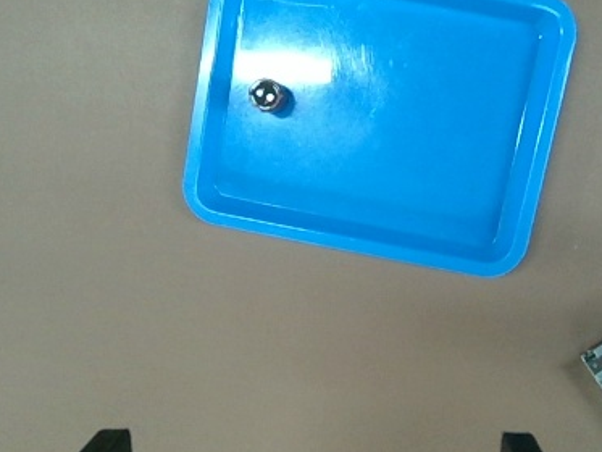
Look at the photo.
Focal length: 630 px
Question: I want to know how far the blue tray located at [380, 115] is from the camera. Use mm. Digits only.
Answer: 604

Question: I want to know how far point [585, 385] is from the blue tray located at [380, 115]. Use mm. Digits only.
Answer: 347

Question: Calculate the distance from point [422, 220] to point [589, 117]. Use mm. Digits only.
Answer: 189

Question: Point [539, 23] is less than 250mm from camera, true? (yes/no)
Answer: No.

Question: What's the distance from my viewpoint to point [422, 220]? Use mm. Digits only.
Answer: 614

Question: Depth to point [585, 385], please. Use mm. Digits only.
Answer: 619

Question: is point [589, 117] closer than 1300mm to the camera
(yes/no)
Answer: Yes.

